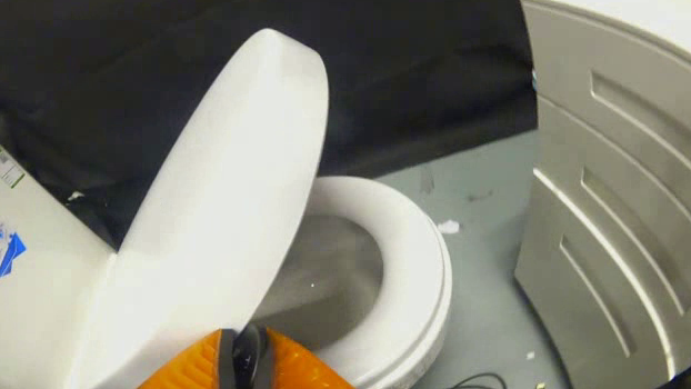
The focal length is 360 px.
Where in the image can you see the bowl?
(326, 281)

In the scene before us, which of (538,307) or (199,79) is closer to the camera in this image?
(538,307)

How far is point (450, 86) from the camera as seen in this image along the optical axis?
920 millimetres

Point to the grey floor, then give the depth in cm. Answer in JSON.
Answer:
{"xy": [488, 216], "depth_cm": 69.6}

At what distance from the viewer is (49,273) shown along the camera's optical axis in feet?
1.12

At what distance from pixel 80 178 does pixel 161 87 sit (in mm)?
487

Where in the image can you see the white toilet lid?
[220, 192]

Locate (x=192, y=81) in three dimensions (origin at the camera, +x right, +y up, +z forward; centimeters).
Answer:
(-35.7, 31.9, 78.8)

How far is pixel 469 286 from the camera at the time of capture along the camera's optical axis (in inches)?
23.05

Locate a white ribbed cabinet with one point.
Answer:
(643, 183)

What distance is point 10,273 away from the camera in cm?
28.0

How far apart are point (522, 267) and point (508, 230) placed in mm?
140

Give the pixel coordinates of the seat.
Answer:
(410, 293)

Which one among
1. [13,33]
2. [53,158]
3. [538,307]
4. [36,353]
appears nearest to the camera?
[36,353]

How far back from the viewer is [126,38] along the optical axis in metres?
0.67

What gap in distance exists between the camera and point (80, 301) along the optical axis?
0.37 m

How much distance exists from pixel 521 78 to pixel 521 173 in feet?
1.21

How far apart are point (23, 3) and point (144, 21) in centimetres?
35.4

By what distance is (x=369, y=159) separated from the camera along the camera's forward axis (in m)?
1.04

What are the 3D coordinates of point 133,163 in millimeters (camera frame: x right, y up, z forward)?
(-610, 103, 927)

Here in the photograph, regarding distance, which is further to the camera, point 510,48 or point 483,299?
point 510,48

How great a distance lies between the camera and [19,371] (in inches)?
8.96
